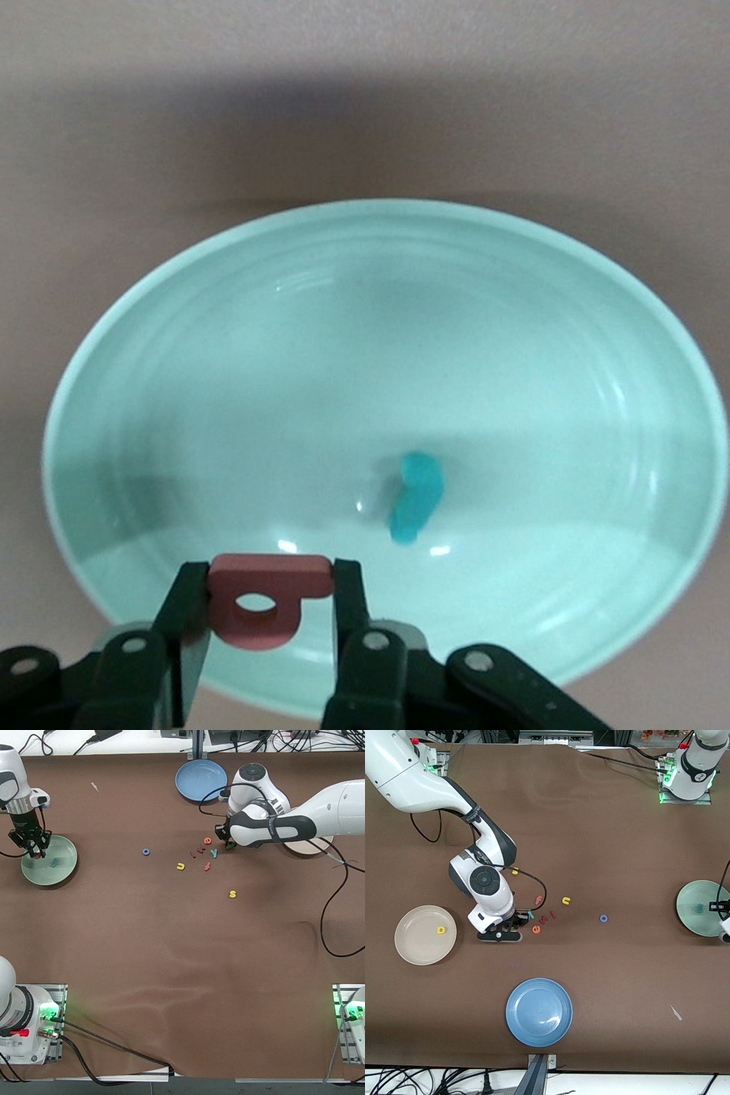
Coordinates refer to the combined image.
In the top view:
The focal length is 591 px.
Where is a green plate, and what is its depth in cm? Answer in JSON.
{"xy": [271, 396], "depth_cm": 17.9}
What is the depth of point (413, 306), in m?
0.162
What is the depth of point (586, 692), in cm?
24.8
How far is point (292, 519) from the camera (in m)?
0.202
